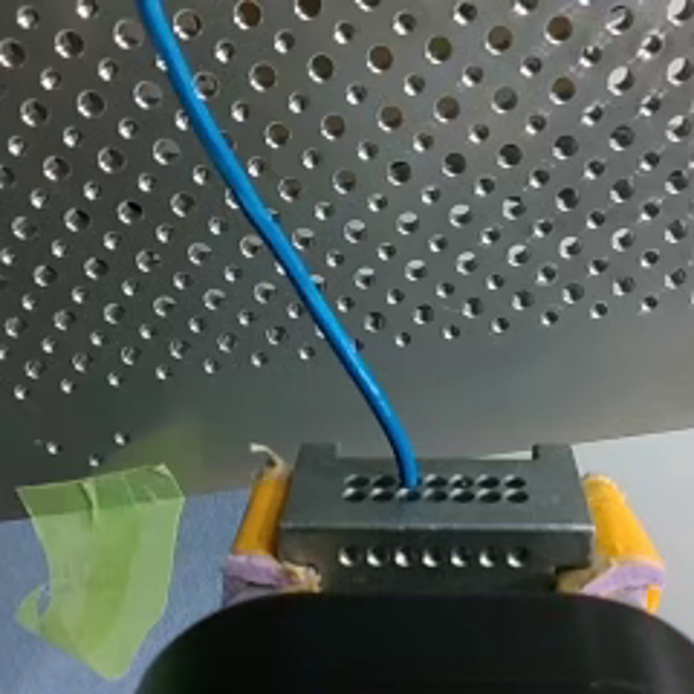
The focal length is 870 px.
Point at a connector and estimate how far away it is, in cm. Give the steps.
Position in the image: (423, 513)
Opposite edges: (281, 516), (594, 520)
Span in the image = sqrt((594 - 281)^2 + (520 - 516)^2) = 313 px
Actual span ≈ 4.0 cm
Depth = focal length * actual span / span in the image = 870 * 4.0 / 313 = 11.1 cm
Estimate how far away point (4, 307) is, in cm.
34.1
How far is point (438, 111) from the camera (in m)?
0.305
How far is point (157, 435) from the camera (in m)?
0.377
